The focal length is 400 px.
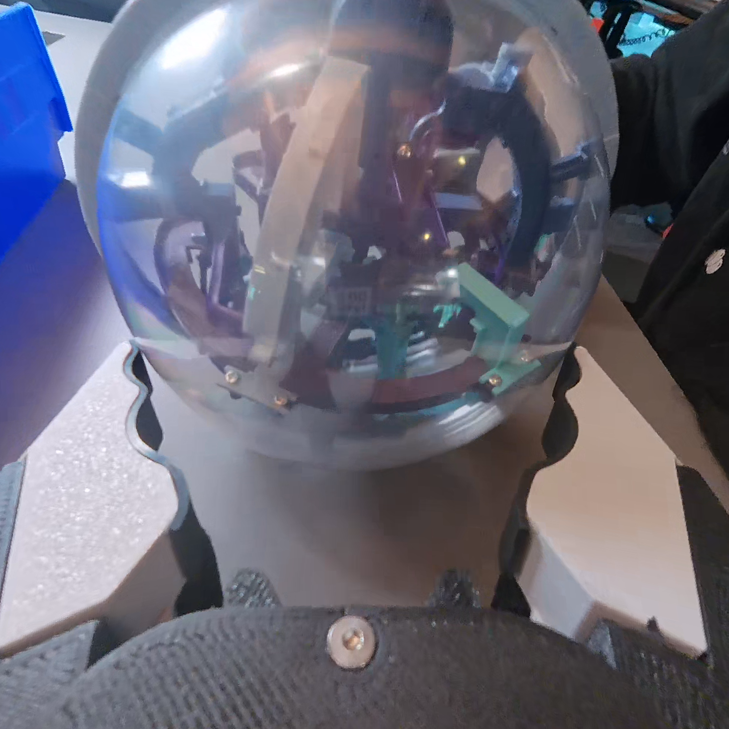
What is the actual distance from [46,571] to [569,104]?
0.14 metres

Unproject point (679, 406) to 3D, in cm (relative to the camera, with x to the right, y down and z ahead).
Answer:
(19.0, 2.5, 24.9)

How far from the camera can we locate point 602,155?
3.96 inches

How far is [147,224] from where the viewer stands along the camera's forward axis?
93 mm

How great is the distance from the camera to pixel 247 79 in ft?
0.27

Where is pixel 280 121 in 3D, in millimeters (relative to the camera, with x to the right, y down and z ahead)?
(-17, -49, 82)

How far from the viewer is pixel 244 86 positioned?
0.266 ft

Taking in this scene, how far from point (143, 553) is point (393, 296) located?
0.07 m

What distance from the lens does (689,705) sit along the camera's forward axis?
4.9cm

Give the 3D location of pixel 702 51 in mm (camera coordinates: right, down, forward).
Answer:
(243, -225, 298)

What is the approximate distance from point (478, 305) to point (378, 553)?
114 millimetres

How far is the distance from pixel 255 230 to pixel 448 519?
146 mm

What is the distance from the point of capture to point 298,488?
0.17 metres

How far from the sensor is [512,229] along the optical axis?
0.320ft

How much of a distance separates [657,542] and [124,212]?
0.13 meters

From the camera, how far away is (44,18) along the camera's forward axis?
1.779 feet

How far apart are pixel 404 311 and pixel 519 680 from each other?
7.0cm

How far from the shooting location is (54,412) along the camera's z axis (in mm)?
179
